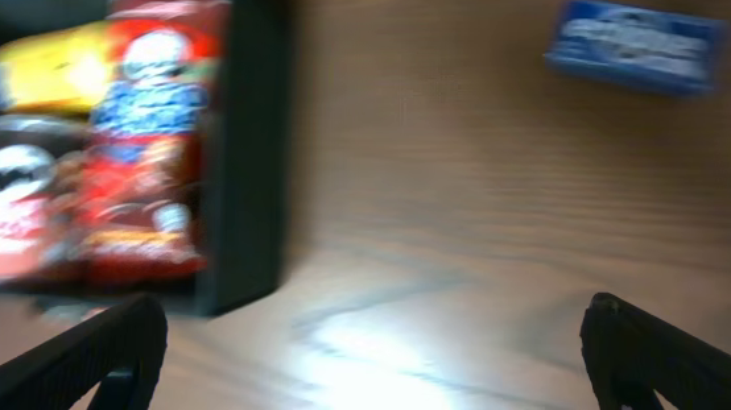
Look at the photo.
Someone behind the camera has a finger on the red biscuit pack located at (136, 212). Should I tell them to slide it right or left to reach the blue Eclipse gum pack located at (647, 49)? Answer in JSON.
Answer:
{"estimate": "right"}
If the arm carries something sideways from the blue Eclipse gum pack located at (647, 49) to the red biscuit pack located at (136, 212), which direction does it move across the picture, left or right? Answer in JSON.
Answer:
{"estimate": "left"}
